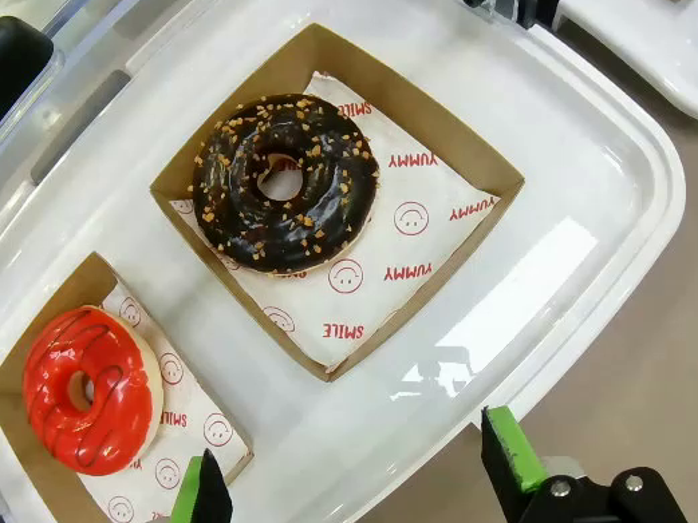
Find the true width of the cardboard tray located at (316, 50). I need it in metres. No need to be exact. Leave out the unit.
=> 0.15
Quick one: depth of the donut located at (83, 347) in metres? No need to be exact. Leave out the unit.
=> 0.24
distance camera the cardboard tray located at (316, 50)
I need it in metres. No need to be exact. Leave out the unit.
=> 0.25
